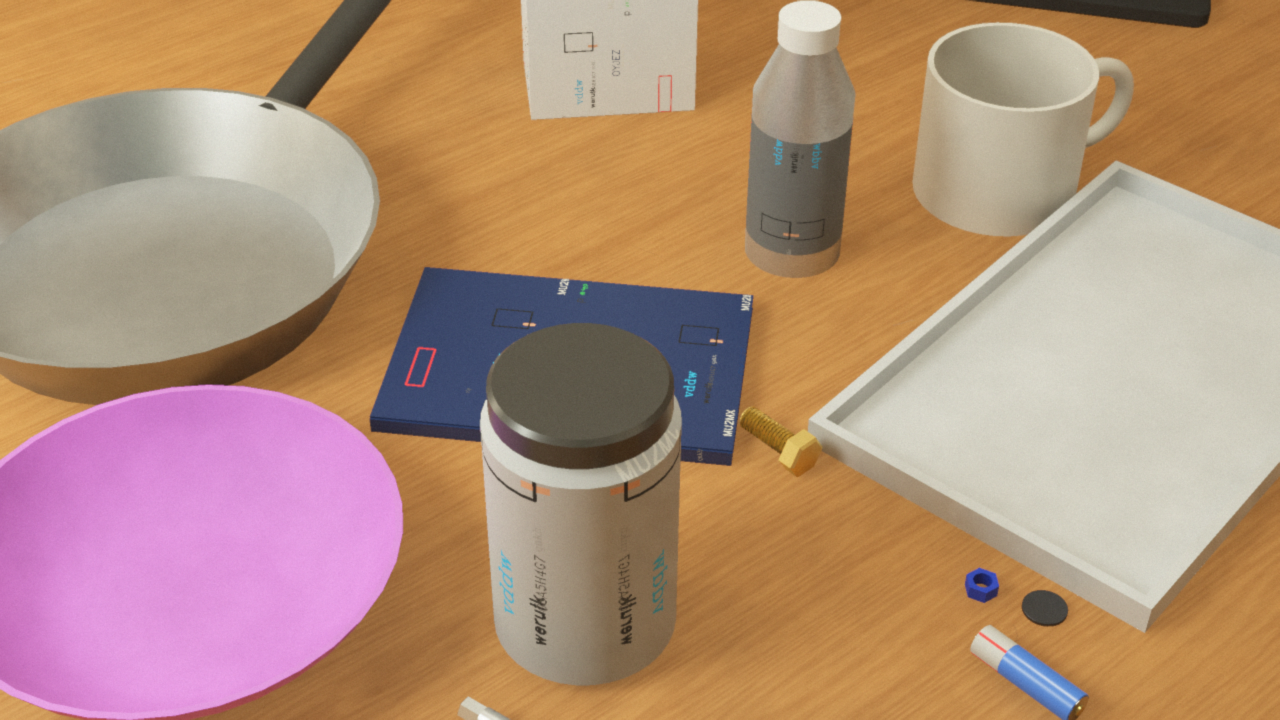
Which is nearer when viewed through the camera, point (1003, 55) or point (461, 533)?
point (461, 533)

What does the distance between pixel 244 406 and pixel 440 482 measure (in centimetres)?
9.5

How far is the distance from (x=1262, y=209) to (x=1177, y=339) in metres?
0.138

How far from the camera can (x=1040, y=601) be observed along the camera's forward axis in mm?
772

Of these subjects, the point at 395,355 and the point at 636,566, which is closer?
the point at 636,566

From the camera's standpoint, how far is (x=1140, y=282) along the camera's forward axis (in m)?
0.941

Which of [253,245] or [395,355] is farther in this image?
[253,245]

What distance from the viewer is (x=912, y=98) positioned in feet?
3.549

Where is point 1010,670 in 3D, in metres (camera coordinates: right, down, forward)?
(0.151, 0.127, 0.733)

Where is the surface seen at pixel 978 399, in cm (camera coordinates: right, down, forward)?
(16.4, 1.9, 87.0)

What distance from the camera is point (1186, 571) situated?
77.2cm

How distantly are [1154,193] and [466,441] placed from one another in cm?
41.4

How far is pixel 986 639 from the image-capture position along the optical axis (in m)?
0.741

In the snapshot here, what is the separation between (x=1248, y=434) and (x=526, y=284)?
1.190 feet

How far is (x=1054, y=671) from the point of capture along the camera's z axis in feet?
2.391

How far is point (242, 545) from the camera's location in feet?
2.599

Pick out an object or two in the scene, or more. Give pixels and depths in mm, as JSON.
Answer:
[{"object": "bolt", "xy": [783, 441], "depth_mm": 832}, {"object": "bottle", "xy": [800, 147], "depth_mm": 894}]

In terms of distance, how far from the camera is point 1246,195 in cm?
100.6
